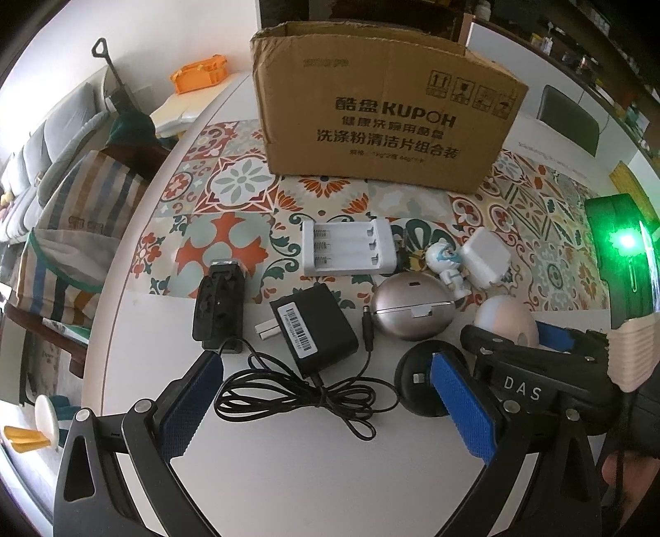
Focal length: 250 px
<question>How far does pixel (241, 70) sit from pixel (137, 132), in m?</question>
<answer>1.298</answer>
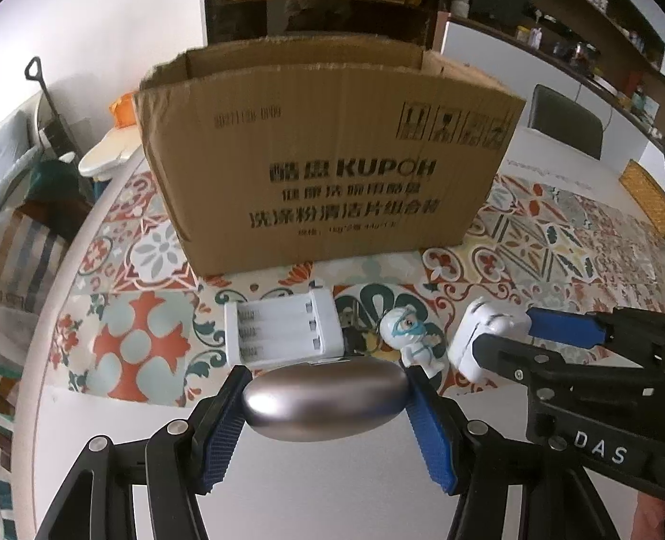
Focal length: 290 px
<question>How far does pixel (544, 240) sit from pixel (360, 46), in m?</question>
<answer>0.294</answer>
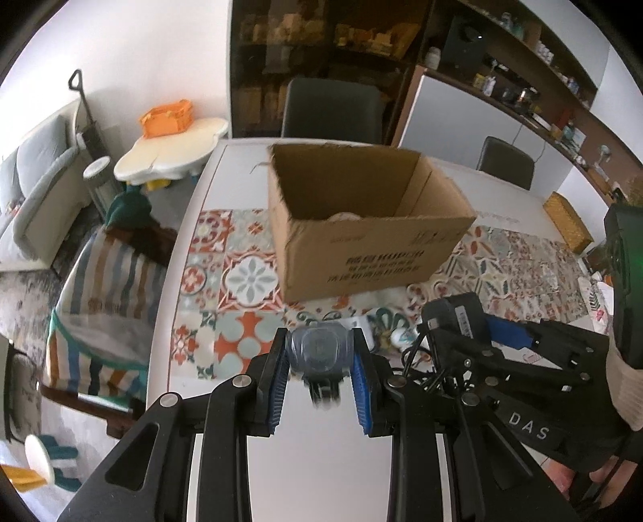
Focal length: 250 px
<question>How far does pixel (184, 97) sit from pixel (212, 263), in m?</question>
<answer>1.432</answer>
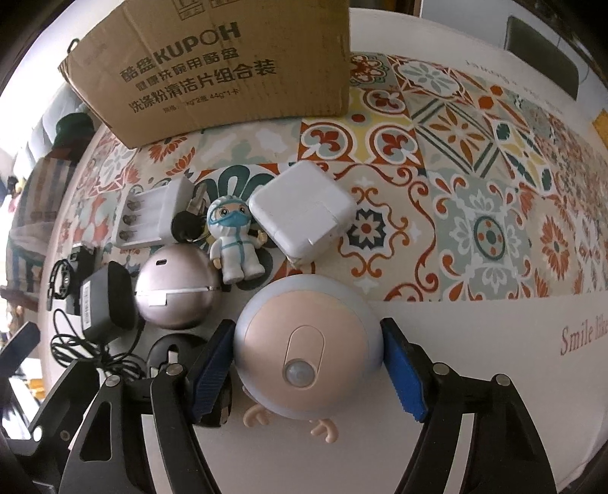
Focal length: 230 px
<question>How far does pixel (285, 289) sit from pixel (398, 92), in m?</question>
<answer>0.211</answer>
